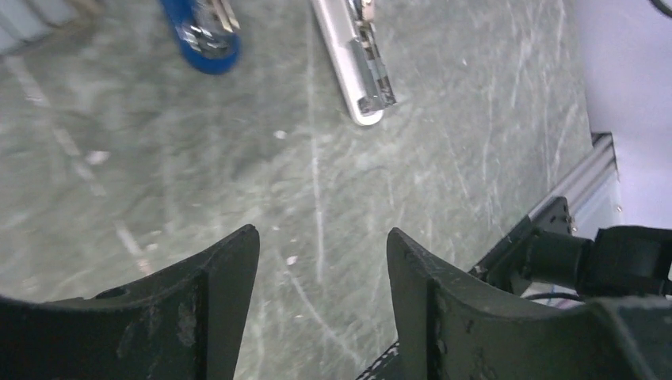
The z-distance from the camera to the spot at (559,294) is 38.5 cm.
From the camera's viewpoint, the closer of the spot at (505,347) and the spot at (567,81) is the spot at (505,347).
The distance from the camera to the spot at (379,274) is 31.1 cm.
